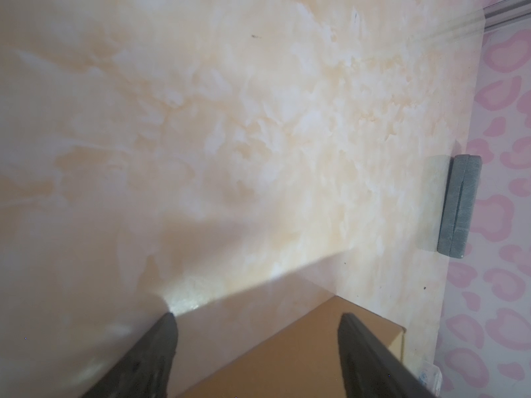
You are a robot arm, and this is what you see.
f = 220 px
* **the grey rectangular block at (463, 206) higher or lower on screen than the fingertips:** Higher
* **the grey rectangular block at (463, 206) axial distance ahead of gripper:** 0.254 metres
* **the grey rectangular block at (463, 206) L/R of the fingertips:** Right
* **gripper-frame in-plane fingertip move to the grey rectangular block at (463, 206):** 0.343 metres right; 0.085 metres down
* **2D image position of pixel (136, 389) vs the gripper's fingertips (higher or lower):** Lower
